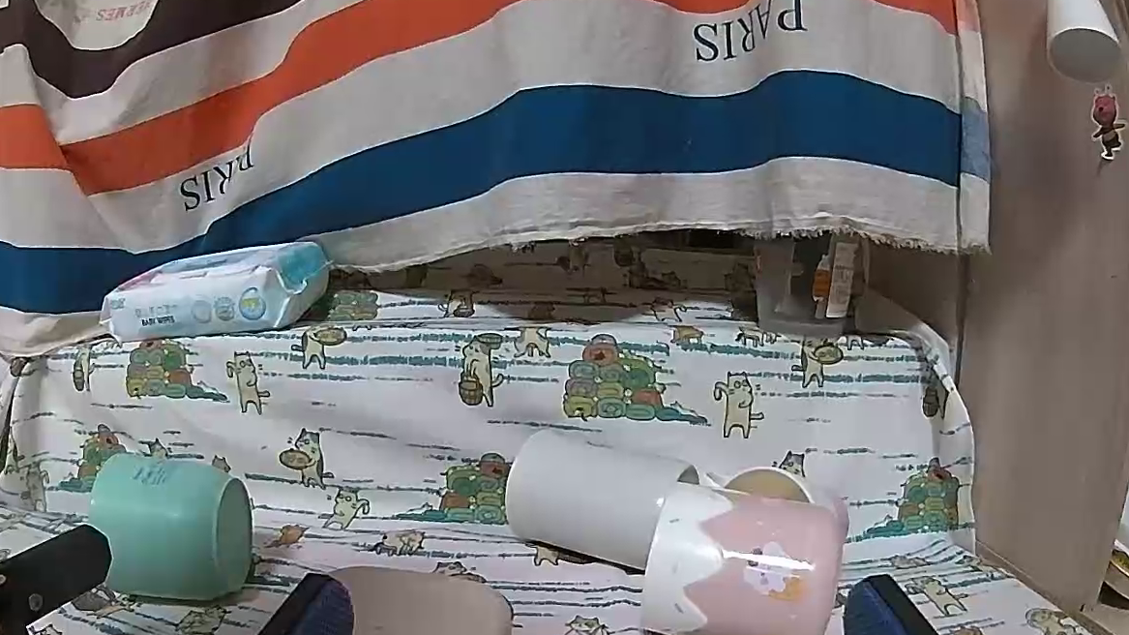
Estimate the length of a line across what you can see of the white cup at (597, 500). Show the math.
Real size ~ 7.1 cm
Edge pixels: (584, 554), (610, 448)
Size in the image = sqrt((610 - 584)**2 + (554 - 448)**2) = 109 px
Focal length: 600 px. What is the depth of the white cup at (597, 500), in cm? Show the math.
Depth = focal length * real size / size in the image = 600 * 7.1 / 109 = 39.1 cm
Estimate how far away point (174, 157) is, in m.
0.432
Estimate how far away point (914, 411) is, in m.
0.465
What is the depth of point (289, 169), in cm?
45.3
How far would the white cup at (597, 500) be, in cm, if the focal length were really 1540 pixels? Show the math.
Depth = focal length * real size / size in the image = 1540 * 7.1 / 109 = 100.3 cm
